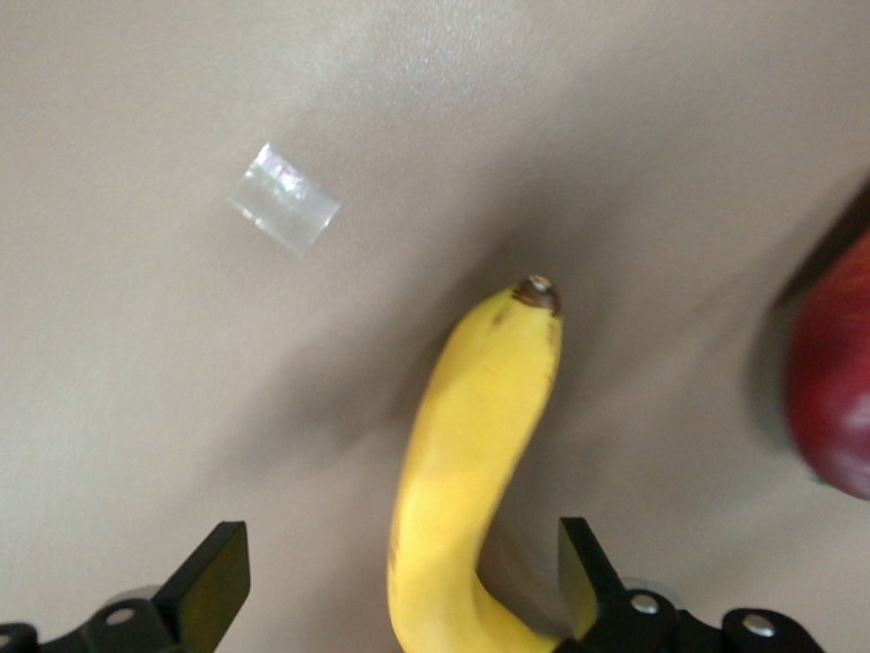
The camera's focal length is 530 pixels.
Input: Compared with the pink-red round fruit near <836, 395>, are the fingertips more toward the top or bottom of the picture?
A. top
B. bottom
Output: B.
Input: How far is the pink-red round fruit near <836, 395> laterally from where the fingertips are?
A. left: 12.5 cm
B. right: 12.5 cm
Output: B.
